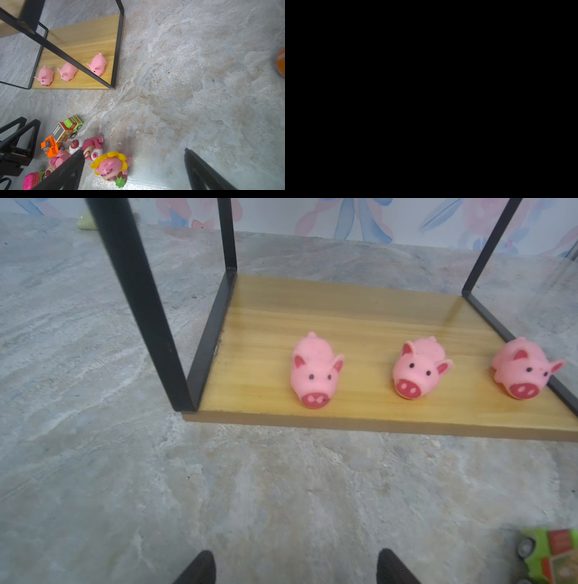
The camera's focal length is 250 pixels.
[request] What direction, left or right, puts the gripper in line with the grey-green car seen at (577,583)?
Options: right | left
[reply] right
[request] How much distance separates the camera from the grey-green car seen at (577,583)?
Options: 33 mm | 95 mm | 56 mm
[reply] 95 mm
